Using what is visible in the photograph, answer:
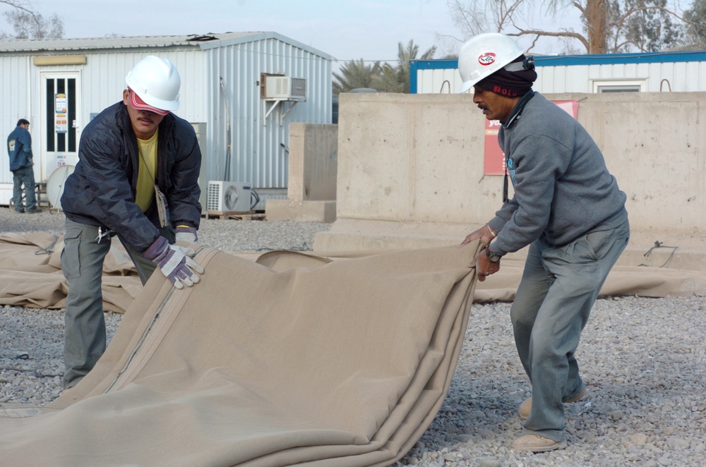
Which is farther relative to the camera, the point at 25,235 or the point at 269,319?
the point at 25,235

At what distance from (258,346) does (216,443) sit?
102cm

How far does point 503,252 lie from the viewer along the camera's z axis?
3.85m

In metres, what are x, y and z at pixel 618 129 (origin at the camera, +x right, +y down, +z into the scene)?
(2.95, -1.16, 9.28)

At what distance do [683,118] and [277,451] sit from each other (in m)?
7.37

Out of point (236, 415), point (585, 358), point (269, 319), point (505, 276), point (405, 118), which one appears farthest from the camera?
point (405, 118)

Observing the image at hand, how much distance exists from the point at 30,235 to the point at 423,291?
6.83 meters

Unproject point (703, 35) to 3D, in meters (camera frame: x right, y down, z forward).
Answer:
(12.06, -6.81, 28.72)

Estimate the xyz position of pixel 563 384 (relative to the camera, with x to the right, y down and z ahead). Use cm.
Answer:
(98, 70, 387)

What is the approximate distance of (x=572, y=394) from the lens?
14.1 feet

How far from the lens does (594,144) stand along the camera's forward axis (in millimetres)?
3924

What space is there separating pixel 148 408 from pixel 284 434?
665mm

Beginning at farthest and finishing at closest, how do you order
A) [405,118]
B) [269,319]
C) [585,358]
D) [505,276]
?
[405,118]
[505,276]
[585,358]
[269,319]

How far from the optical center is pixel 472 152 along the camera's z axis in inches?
389

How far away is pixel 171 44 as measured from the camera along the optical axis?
1695 cm

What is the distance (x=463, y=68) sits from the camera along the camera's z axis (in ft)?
12.6

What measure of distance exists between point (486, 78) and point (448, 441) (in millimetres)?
1718

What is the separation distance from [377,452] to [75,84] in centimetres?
1668

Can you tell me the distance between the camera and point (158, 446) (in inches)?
124

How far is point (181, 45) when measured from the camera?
16891 mm

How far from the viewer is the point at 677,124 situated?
903 cm

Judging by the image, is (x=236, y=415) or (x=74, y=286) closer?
(x=236, y=415)
